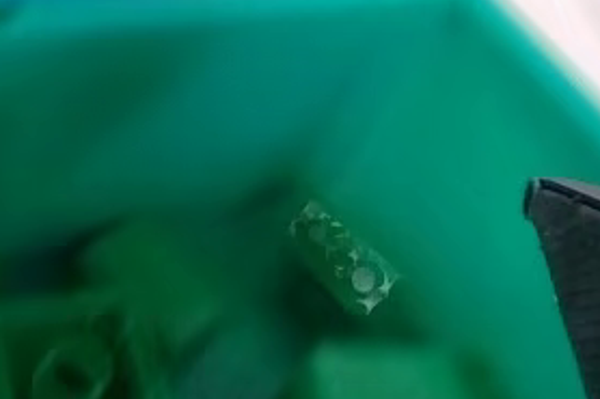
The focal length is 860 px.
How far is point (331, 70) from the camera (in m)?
0.199
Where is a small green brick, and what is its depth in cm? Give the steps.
Position in the image: (344, 251)
Edge pixels: (292, 220), (385, 301)
Apparent size = √((385 − 292)² + (301 − 220)²) = 123 px
Actual size ≈ 3.2 cm
Depth = focal length × actual size / apparent size = 860 × 3.2 / 123 = 22.4 cm
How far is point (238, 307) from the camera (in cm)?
20.6
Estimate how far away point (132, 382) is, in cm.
16.5
